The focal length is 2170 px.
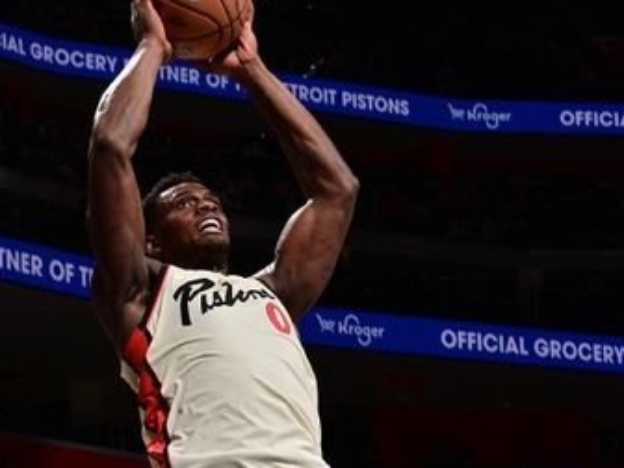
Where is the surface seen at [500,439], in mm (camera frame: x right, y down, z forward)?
(2501, 2724, 28946)

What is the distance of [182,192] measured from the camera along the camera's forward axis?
474 cm

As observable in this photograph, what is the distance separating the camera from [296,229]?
190 inches

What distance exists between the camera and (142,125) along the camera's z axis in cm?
457

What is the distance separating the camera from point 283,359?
4.54 meters

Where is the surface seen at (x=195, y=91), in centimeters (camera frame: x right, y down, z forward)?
(-139, -171, 2597)

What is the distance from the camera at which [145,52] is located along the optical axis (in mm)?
4604

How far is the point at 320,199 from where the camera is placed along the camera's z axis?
484 centimetres

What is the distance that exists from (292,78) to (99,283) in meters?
22.5

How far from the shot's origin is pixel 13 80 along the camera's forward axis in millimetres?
26271

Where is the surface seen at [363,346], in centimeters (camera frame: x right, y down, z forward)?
(59, 130, 2518)

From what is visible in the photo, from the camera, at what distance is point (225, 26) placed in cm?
481

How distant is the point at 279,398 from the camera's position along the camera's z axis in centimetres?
448

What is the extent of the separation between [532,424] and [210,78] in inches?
277
